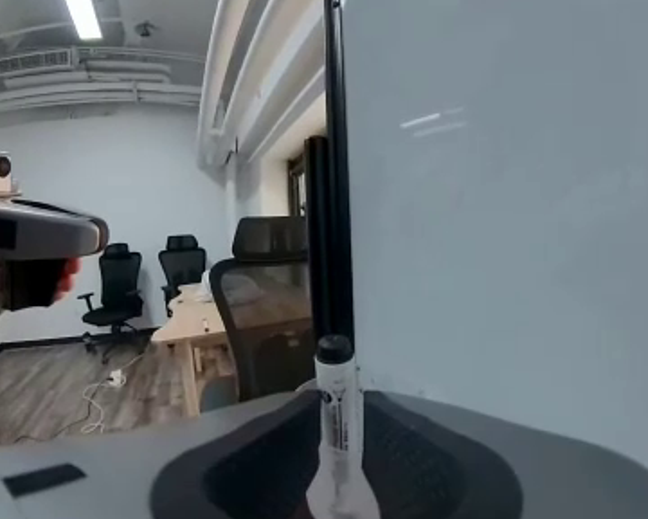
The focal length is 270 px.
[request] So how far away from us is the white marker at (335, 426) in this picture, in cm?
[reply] The depth is 10.9 cm.
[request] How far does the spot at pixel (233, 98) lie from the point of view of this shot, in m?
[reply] It's roughly 1.606 m from the lens.
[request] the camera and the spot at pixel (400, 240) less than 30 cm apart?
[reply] yes
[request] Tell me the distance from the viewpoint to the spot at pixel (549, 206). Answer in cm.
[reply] Looks like 9.1 cm.
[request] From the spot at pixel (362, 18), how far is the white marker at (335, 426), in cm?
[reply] Approximately 25.7 cm.
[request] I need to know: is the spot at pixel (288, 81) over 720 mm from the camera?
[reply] yes
